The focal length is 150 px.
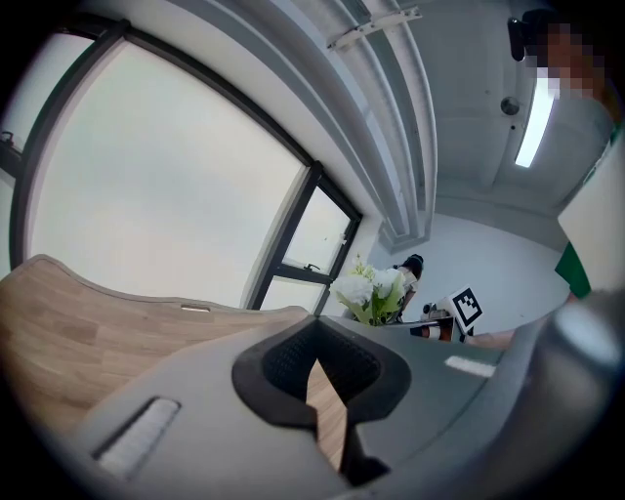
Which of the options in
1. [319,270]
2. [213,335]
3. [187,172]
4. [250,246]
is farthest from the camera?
[319,270]

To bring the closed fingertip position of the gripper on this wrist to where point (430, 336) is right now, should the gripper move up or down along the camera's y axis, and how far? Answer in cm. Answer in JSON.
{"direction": "down", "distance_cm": 8.7}

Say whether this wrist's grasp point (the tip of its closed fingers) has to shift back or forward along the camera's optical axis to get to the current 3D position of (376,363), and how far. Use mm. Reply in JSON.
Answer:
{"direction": "back", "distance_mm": 55}

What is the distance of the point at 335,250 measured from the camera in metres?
1.697

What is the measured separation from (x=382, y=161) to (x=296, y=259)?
111.2 centimetres

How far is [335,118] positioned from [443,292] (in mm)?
2523

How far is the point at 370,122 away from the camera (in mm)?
744

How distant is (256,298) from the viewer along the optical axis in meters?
0.980

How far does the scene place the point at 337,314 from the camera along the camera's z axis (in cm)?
153.2

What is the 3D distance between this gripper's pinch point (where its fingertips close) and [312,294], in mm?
1579

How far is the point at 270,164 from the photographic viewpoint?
90.6 cm

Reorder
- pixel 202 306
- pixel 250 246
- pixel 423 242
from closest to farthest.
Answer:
pixel 202 306, pixel 250 246, pixel 423 242

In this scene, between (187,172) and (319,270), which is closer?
(187,172)

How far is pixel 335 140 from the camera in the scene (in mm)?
783

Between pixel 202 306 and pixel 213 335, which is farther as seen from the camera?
pixel 202 306

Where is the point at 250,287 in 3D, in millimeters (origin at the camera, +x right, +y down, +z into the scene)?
(-480, 313, 1033)

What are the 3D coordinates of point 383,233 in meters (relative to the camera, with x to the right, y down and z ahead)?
(0.902, -0.159, 1.818)

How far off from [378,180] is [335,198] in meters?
0.477

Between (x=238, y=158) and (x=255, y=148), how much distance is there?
0.434ft

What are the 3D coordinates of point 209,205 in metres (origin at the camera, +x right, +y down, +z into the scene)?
(-0.597, -0.231, 0.721)

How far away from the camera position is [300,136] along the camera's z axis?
2.758 feet

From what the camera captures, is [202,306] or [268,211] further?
[268,211]

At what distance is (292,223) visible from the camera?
104.7cm

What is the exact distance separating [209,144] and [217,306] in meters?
0.845

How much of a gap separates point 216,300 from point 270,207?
2.485 ft

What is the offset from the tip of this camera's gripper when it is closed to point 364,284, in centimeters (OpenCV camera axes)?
(6.2, 0.1, 8.6)

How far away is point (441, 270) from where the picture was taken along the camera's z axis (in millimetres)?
1814
